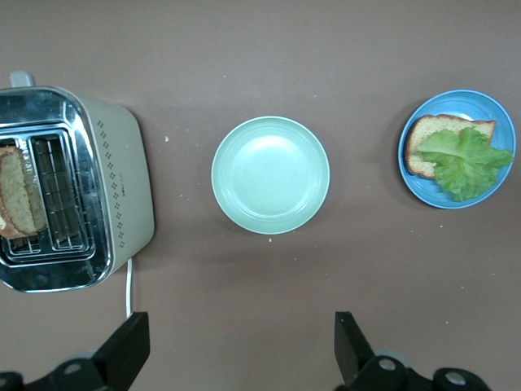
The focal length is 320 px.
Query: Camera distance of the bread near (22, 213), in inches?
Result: Somewhere near 14.1in.
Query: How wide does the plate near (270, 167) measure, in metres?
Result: Best guess: 0.198m.
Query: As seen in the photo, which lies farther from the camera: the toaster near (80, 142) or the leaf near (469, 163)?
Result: The leaf is deeper.
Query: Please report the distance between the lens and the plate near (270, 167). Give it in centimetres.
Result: That's 54.5cm.
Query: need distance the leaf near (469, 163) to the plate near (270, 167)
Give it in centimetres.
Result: I'd say 32.4cm.
